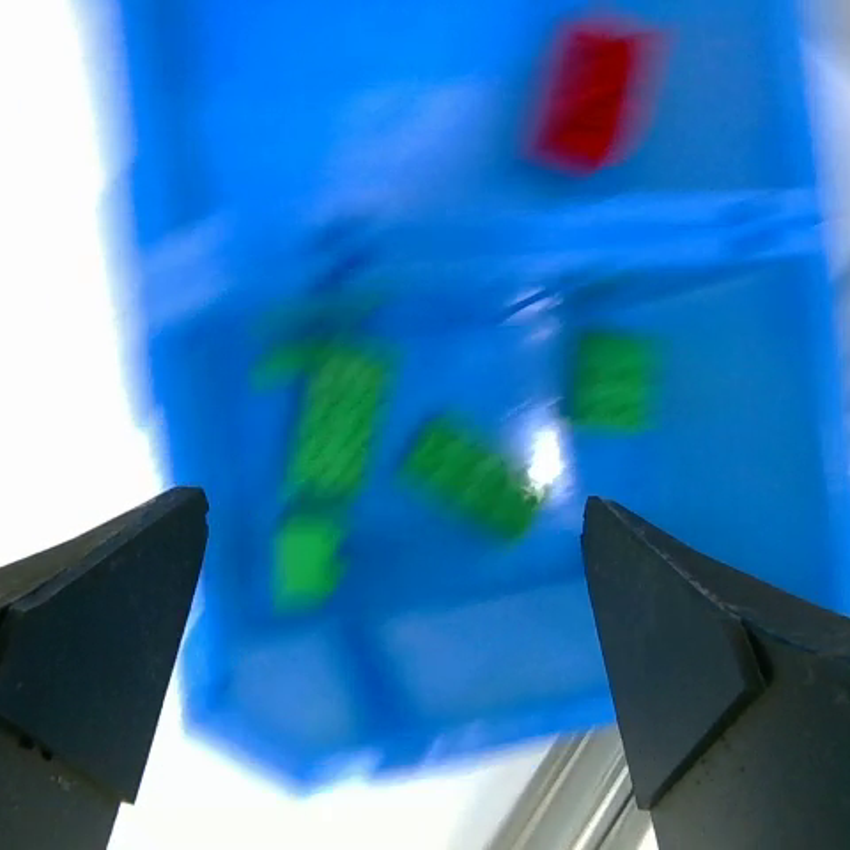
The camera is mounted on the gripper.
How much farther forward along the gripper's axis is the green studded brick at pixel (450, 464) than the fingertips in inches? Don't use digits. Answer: four inches
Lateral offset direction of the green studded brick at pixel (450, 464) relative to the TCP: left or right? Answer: right
